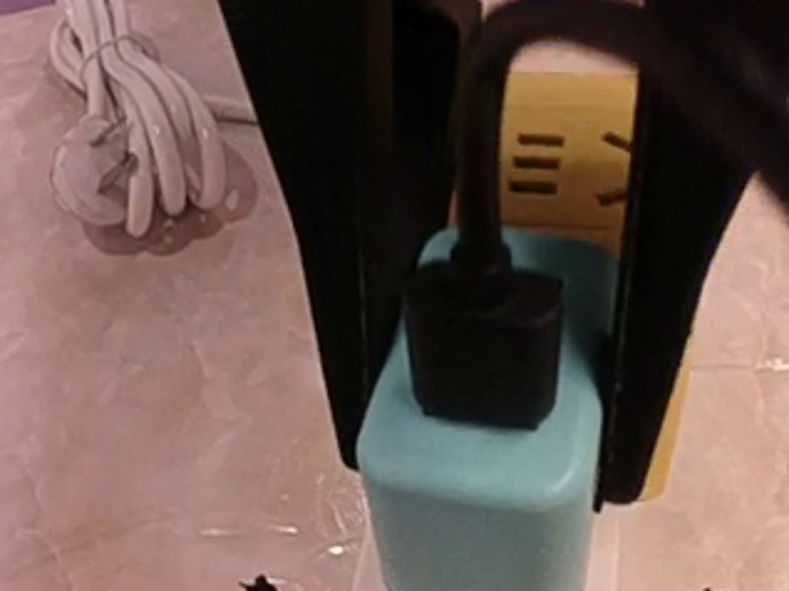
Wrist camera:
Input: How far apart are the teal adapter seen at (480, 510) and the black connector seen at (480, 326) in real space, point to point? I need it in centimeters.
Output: 2.1 cm
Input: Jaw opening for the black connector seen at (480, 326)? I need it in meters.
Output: 0.015 m
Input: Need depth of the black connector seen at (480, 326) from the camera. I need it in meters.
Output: 0.080 m
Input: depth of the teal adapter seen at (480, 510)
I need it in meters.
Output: 0.085 m
